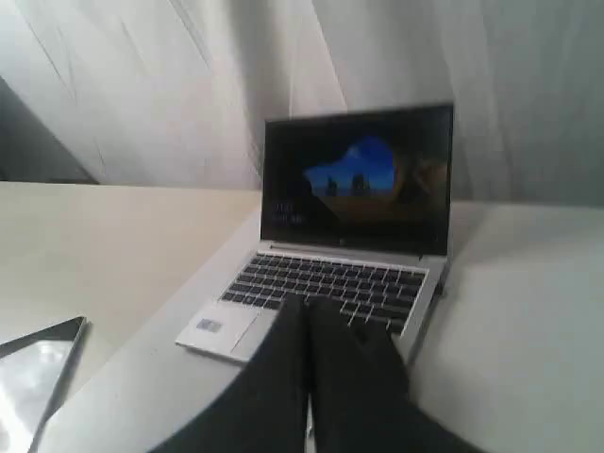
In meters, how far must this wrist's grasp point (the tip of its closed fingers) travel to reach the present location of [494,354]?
0.446

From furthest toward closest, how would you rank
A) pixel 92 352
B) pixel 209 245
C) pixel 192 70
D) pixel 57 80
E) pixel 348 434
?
pixel 57 80 > pixel 192 70 > pixel 209 245 > pixel 92 352 > pixel 348 434

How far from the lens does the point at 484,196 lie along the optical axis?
32.96 inches

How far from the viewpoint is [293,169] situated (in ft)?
2.492

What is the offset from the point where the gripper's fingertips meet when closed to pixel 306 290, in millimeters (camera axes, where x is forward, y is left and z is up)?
(525, -6, -86)

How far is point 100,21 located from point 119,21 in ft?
0.236

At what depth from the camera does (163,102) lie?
46.46 inches

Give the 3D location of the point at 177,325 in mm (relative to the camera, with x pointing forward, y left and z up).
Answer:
(670, 177, -172)

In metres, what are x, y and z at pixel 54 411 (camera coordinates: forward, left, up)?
(0.583, 0.307, -0.257)

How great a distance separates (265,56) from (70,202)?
70.2 cm

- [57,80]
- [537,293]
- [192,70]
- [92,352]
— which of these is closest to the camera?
[537,293]

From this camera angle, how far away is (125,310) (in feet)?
2.419

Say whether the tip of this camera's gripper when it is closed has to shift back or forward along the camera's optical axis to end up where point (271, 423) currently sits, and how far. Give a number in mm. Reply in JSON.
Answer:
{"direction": "back", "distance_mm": 54}

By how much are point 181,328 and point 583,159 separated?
645mm

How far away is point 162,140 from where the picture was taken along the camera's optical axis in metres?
1.284

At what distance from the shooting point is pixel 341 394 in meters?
0.074

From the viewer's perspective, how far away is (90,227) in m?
1.068

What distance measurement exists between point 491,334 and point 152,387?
0.407 metres

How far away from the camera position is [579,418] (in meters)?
0.417

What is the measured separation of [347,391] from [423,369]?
1.537 ft

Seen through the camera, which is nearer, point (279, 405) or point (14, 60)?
point (279, 405)

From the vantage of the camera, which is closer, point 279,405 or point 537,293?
point 279,405

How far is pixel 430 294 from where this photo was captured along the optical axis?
57.2 centimetres

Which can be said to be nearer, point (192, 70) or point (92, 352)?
point (92, 352)

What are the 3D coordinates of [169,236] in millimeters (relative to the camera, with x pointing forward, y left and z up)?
(927, 262, -61)

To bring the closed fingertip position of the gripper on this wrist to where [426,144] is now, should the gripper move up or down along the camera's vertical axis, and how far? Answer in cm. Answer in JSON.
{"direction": "up", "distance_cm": 11.6}

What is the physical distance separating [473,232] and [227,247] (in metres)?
0.407
